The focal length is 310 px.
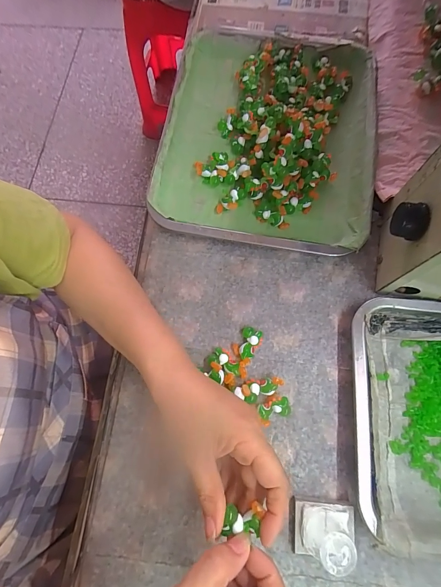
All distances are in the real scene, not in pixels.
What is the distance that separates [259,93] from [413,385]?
37.7 centimetres

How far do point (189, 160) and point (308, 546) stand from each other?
408 mm

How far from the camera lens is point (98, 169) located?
4.294ft

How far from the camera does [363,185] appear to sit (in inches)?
13.55

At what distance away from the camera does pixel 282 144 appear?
0.327m

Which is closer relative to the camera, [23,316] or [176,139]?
[23,316]

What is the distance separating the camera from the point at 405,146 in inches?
14.47

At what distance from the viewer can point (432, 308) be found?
312 millimetres

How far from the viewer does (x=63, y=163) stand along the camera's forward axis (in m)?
1.309

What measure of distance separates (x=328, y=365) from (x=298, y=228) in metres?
0.153

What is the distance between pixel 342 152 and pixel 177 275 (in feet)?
0.838

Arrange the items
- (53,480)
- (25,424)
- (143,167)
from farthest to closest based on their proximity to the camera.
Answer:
(143,167), (53,480), (25,424)

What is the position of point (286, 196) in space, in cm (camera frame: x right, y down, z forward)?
(7.3, -10.7, 34.4)

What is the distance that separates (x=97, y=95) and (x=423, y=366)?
5.542 feet

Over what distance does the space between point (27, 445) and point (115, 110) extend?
151.7cm

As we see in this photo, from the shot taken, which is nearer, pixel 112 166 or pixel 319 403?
pixel 319 403

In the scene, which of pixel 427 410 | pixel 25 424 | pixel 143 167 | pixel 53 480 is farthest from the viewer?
pixel 143 167

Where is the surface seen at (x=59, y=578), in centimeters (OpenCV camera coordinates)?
(-19.2, 34.0, 37.3)

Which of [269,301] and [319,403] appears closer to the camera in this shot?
[319,403]

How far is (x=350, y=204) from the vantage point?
0.354 metres

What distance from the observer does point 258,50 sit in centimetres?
41.7

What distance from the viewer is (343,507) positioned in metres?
0.271

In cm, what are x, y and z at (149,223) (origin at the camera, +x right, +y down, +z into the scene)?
(-8.2, -8.1, 36.2)
